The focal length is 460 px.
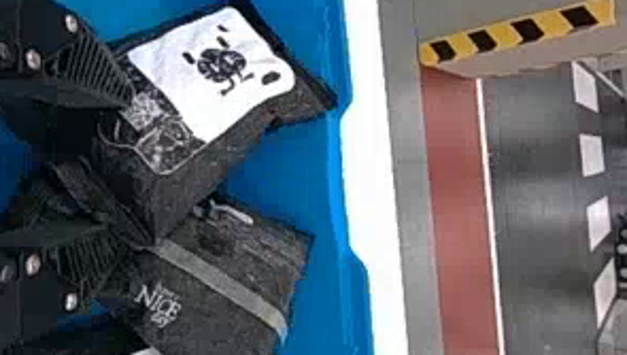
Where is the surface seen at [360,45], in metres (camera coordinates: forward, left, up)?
(0.412, -0.041, 0.118)

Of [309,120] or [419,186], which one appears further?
[419,186]

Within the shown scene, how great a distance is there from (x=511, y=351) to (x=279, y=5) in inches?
141.20

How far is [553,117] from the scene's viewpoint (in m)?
4.883

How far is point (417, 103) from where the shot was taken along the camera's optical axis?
7.486 ft

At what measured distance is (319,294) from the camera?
25.0 centimetres

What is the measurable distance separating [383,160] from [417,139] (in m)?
1.886

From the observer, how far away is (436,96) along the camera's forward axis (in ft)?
8.444

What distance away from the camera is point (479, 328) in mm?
2822

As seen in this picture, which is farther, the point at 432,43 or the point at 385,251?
the point at 432,43

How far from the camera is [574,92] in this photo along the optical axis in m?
6.040

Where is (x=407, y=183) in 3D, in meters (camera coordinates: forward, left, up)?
(2.149, -0.419, -0.027)

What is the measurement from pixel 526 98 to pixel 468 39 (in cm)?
220.0

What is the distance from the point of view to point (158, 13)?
0.251 meters

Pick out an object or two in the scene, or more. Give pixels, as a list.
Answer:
- grey-banded packet [217, 307]

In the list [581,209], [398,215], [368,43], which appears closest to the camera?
[368,43]

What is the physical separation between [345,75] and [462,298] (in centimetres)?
264.1

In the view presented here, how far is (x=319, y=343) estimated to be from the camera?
25.2cm
